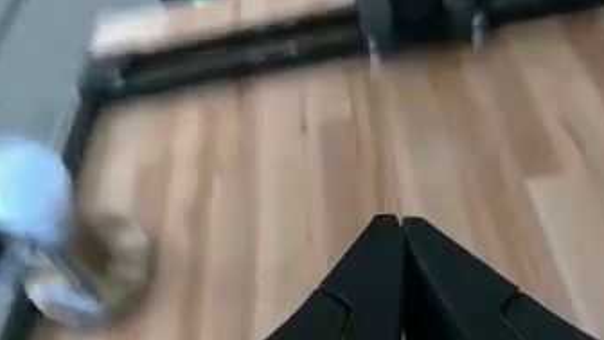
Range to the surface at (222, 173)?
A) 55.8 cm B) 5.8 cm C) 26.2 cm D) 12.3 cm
A

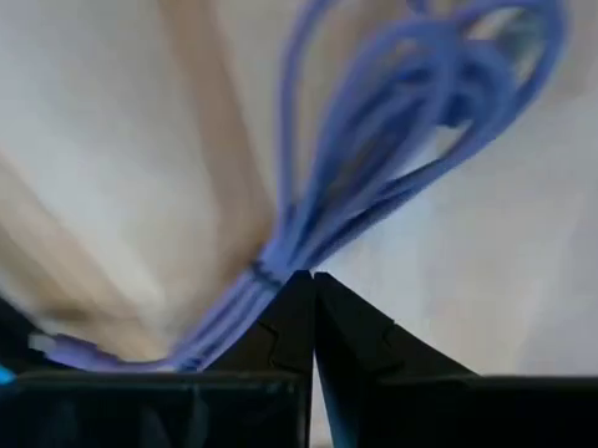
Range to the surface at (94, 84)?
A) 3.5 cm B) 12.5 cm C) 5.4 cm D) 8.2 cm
D

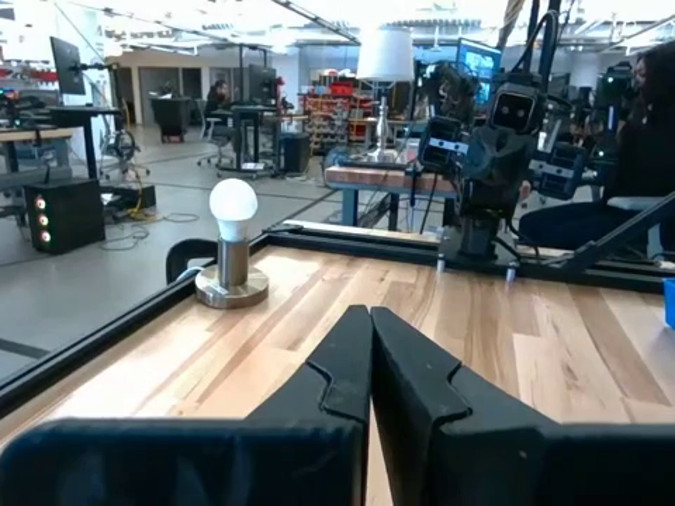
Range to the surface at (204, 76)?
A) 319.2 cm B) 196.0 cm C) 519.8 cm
C

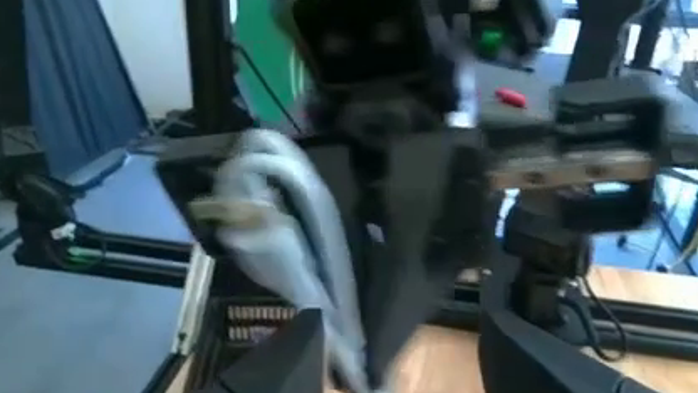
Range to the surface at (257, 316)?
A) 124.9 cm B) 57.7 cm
B

